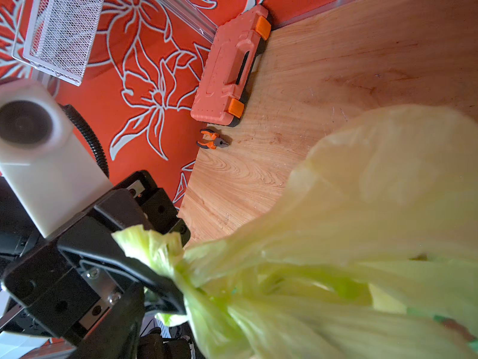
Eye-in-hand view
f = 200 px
**Question:** how far r the fingers from the bag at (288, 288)
Round it. Write numbers in words.
**Answer:** four centimetres

